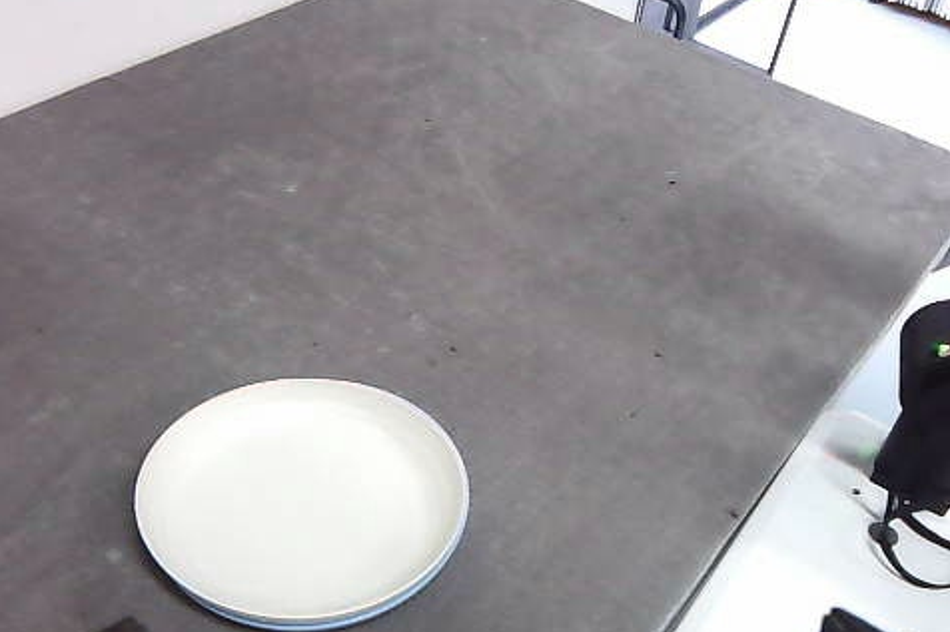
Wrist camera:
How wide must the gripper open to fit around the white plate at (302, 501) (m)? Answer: I'd say 0.208 m.
